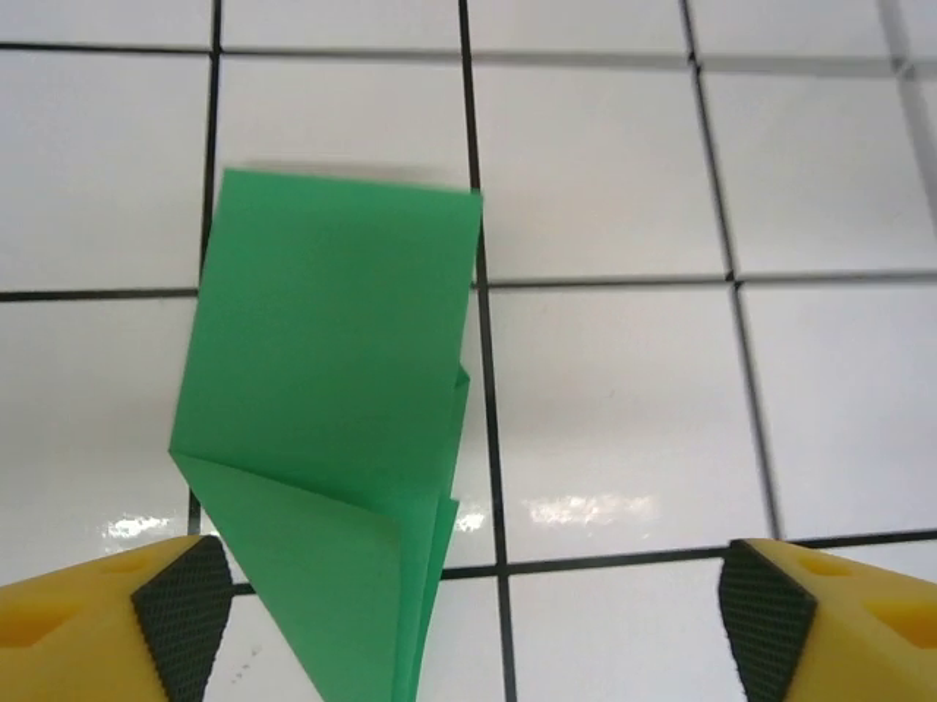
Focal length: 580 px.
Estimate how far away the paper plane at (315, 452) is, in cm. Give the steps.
Real size ≈ 16.2 cm
Edges: (297, 656), (341, 179)
Size in pixels = √((341 − 297)² + (656 − 179)²) = 479 px
Distance = focal length × real size ÷ size in pixels = 580 × 16.2 ÷ 479 = 19.6 cm
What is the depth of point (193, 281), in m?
0.205
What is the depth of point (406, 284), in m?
0.209
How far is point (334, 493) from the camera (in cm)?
19.1
